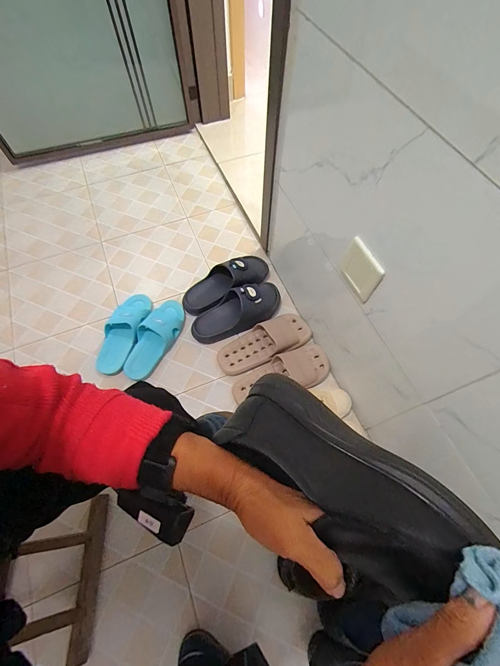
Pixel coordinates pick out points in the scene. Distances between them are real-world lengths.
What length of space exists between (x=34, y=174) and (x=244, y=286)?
1.19 meters

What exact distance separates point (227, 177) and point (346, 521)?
46.52 inches

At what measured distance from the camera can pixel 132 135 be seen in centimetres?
127.3

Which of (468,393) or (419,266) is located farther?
(419,266)

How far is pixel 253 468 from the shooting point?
26.2 centimetres

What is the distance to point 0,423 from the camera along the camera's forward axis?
9.01 inches

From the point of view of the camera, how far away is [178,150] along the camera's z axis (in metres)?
1.25

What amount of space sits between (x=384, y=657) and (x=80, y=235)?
1278 millimetres

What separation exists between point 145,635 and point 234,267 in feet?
2.81

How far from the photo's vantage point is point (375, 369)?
78.8 cm

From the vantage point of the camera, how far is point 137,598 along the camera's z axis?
2.058 ft

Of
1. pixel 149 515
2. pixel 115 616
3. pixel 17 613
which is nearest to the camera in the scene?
pixel 149 515

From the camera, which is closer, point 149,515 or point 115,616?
point 149,515

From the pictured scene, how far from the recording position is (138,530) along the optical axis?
671mm

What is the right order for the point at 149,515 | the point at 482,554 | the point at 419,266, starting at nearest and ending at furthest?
the point at 482,554, the point at 149,515, the point at 419,266

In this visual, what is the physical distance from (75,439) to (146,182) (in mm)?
1169

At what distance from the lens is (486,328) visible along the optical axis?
77.6 centimetres

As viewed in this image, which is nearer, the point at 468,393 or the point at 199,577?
the point at 468,393

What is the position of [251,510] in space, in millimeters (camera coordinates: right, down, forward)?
(1, 135, 228)

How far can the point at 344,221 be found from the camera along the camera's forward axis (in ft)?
3.00

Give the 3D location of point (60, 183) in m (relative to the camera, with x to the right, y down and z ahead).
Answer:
(-0.780, -0.614, 1.240)

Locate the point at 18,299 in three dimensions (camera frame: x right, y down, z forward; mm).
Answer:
(-745, -108, 971)

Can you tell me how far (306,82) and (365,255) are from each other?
36.7 centimetres
